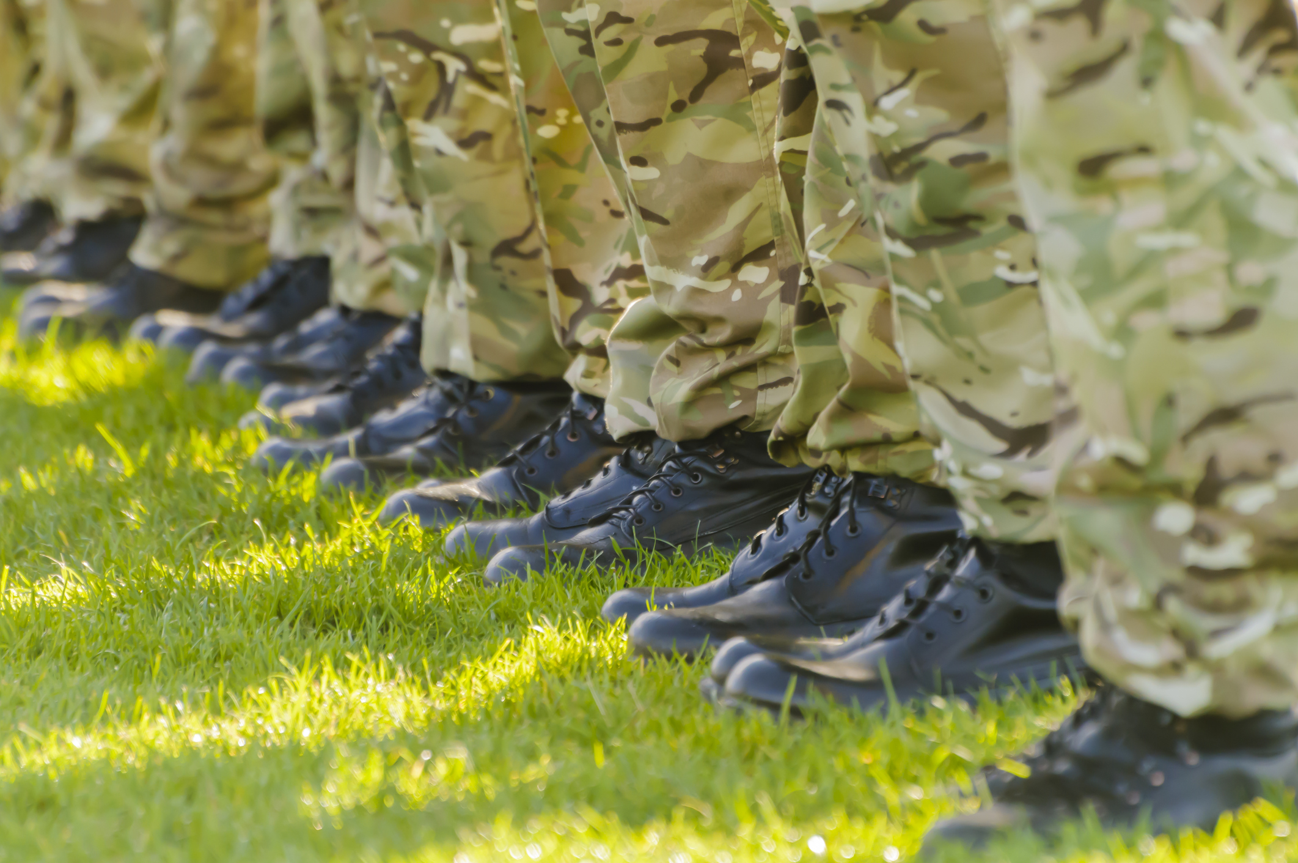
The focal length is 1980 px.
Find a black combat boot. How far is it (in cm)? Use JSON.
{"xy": [937, 638], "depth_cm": 144.1}
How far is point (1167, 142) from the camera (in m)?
1.199
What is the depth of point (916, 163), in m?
1.385
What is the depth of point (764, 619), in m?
1.576
